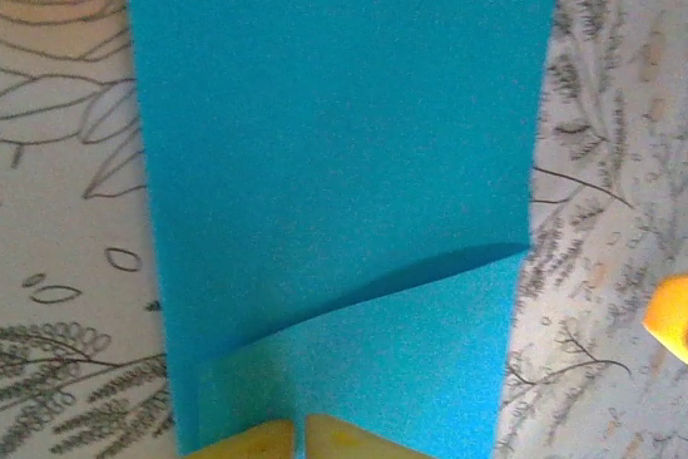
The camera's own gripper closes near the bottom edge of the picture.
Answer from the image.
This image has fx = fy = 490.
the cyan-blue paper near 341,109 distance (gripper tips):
6.2 centimeters
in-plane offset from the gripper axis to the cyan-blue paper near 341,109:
0.7 centimeters to the right / 5.8 centimeters up
